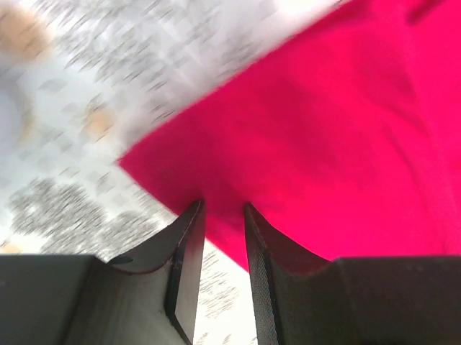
- Give me the side offset to the red cloth near column 335, row 134, measured from the fingertips. Report lengths in metres. Format: JSON Count left as positive.
- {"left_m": -0.05}
- Report the depth value at the red cloth near column 335, row 134. Report lengths in metres. Format: JSON
- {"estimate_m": 0.13}
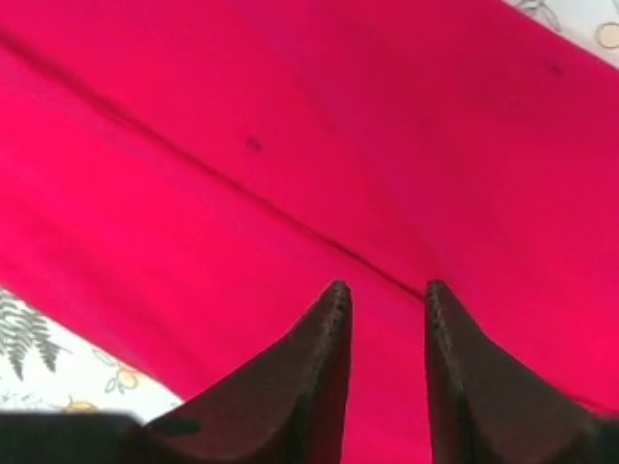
- Give me the side offset to the red cloth near column 130, row 69, measured from the fingertips. Report lengths in metres. Format: JSON Count left as positive.
- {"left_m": 0.09}
- Report the depth value at the red cloth near column 130, row 69. Report lengths in metres. Format: JSON
- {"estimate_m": 0.25}
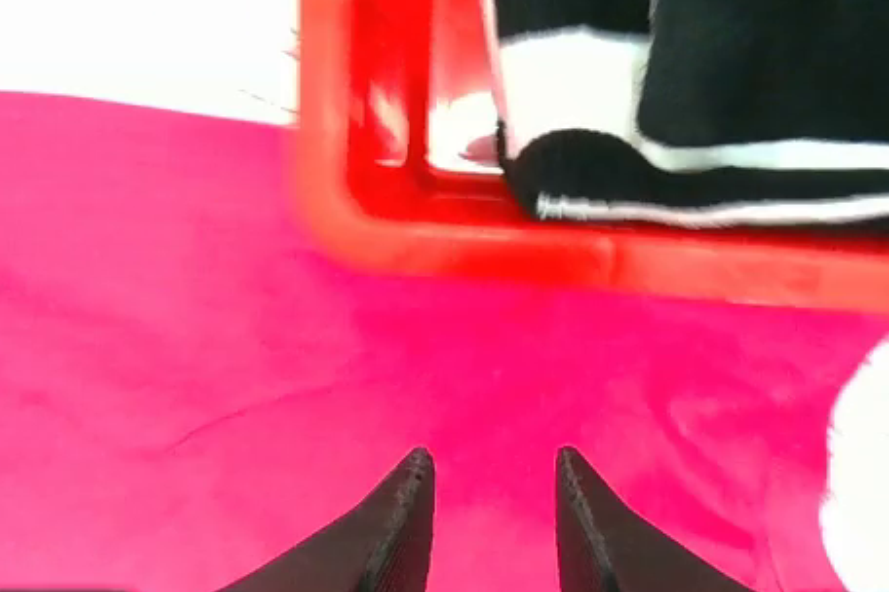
- Give me the side offset to the red cloth near column 137, row 392, measured from the fingertips. Report lengths in metres. Format: JSON Use signs: + is left.
- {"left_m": 0.13}
- Report the depth value at the red cloth near column 137, row 392. Report lengths in metres. Format: JSON
- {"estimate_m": 0.27}
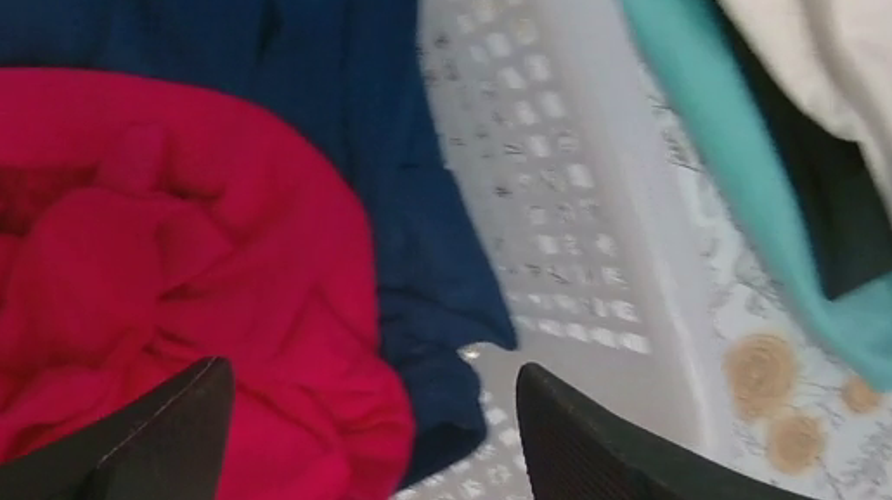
- Give me the side offset to the red cloth near column 59, row 236, measured from the fingertips. Report lengths in metres. Format: JSON Use signs: + is left.
- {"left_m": 0.10}
- Report the depth value at the red cloth near column 59, row 236. Report lengths in metres. Format: JSON
- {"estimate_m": 0.21}
